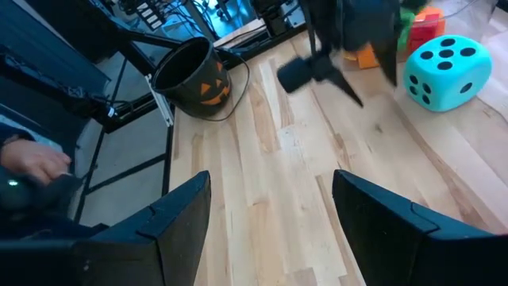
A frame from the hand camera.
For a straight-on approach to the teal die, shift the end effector 26cm to the right and 3cm up.
